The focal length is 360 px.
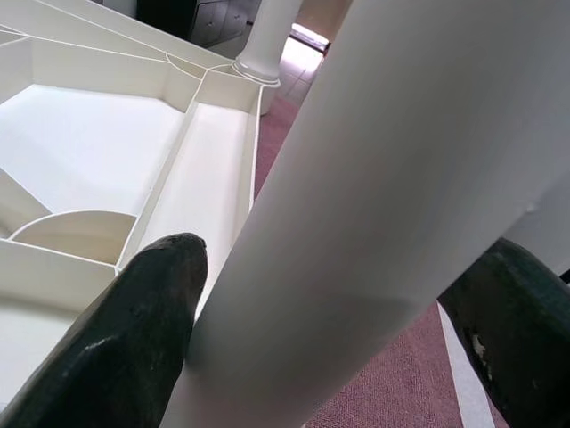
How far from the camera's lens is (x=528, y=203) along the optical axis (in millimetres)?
56

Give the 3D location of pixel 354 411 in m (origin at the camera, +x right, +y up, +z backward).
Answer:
(0.034, -0.106, -0.187)

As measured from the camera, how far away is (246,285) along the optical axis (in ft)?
0.229

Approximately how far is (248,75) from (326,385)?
1.325 feet

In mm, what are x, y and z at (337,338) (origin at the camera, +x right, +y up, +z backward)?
(9, -23, -64)

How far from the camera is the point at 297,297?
0.063 metres

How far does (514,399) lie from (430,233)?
0.128 ft

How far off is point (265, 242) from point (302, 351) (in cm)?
2.1

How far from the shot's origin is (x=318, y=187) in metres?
0.059

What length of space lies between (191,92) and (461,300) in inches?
13.50

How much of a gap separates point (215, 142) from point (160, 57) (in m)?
0.114

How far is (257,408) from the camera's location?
7.4 cm

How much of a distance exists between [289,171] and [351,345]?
0.034m

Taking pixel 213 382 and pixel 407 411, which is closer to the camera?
pixel 213 382

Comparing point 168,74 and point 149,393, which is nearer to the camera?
point 149,393

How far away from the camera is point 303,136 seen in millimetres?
64

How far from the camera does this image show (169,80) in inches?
13.97

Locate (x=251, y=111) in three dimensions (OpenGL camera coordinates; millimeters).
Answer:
(-42, 108, -402)

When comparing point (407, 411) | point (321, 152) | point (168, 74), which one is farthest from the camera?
point (168, 74)

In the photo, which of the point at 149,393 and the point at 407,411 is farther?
the point at 407,411

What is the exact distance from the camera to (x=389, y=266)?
0.188ft

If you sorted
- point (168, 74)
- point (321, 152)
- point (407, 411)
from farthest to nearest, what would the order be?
point (168, 74)
point (407, 411)
point (321, 152)

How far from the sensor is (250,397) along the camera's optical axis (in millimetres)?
73
